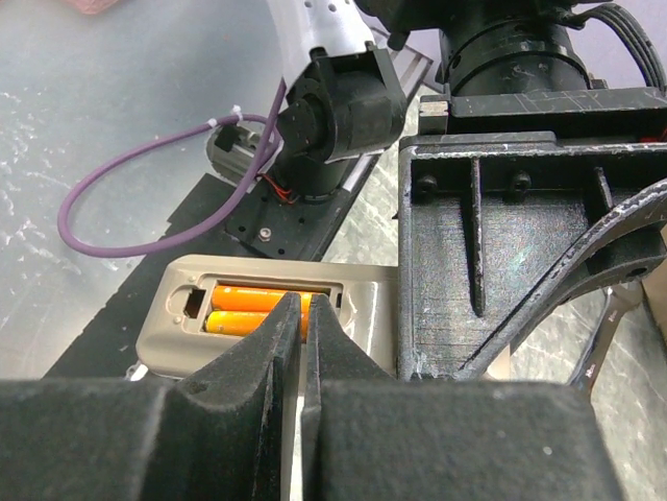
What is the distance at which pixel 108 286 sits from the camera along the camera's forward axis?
346 mm

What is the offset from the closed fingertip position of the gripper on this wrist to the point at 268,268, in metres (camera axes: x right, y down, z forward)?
(-0.014, -0.011, 0.018)

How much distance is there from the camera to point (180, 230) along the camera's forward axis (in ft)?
1.268

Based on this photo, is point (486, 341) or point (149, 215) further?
point (149, 215)

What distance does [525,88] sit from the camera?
6.63 inches

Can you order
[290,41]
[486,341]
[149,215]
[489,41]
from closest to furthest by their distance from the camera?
[486,341], [489,41], [290,41], [149,215]

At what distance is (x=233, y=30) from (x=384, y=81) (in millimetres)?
291

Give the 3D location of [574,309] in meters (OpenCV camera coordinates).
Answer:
(0.252, 0.062, 0.479)

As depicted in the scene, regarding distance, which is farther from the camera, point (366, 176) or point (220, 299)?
point (366, 176)

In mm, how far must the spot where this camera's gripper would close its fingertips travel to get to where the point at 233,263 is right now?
38

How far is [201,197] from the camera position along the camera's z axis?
40.8cm

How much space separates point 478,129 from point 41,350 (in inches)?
12.59

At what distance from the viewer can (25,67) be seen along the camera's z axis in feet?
1.396

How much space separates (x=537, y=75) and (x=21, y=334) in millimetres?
353

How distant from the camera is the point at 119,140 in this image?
0.414 metres

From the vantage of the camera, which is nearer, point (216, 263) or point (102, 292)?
point (216, 263)

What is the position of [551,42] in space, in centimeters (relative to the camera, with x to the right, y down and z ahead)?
(8.7, -8.3, 18.0)

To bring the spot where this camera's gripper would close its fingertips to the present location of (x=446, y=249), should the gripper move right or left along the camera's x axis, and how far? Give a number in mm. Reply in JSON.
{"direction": "right", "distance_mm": 46}

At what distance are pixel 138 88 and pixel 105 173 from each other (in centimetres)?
11.3

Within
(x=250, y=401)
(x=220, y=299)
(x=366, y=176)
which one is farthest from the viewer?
(x=366, y=176)

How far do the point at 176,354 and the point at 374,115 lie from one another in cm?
23.6

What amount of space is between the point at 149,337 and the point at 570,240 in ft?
0.475

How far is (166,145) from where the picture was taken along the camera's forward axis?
426mm

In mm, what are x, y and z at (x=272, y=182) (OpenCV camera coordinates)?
(-58, -64, 425)

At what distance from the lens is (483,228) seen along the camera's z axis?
5.78 inches

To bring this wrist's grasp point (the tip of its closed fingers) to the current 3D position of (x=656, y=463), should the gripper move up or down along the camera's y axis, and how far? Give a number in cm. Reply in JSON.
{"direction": "down", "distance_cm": 17.5}

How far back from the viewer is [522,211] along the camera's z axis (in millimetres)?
148
